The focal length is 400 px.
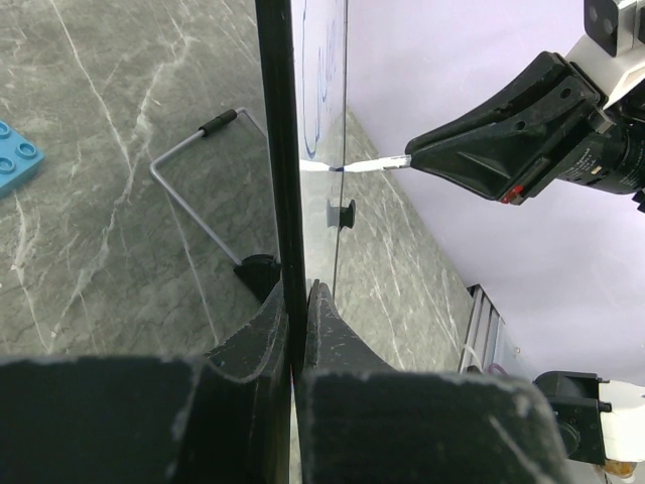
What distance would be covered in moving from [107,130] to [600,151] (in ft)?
1.217

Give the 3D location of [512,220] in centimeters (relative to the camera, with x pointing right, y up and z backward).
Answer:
(30.3, 3.8, -62.1)

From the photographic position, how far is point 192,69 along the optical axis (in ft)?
1.266

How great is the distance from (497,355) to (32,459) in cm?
69.3

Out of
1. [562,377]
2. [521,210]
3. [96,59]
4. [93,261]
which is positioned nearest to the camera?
[93,261]

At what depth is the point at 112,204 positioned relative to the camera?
0.270 meters

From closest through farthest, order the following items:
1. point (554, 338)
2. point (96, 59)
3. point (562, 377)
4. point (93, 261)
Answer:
point (93, 261) < point (96, 59) < point (562, 377) < point (554, 338)

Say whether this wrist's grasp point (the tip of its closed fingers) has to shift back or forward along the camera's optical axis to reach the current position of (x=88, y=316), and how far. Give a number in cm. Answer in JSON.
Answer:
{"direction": "forward", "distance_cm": 8.2}

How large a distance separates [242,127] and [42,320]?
260 millimetres

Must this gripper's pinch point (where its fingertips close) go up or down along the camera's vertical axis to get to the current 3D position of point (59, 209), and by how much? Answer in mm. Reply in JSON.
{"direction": "up", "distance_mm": 40}

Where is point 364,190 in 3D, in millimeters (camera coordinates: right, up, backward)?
(59, 74, -539)

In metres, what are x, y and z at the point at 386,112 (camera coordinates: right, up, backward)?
(0.104, 0.211, -0.628)

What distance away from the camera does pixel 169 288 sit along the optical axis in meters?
0.276

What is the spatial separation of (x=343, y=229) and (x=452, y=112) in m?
0.278

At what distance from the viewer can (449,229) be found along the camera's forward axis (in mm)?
671

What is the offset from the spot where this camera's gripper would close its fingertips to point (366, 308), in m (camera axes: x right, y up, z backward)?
(0.056, -0.052, -0.285)

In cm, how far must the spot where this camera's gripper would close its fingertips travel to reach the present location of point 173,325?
15.6

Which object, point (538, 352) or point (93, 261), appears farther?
point (538, 352)

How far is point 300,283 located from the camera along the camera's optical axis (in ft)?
0.341

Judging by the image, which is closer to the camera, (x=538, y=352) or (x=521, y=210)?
(x=521, y=210)

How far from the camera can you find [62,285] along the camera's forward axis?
228mm

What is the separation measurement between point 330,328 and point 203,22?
442mm

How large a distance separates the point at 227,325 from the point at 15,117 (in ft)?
0.635

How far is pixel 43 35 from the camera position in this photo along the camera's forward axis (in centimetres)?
28.4

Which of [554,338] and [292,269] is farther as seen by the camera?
[554,338]

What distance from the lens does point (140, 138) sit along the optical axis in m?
0.309

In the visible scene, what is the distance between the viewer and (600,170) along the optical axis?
1.016 feet
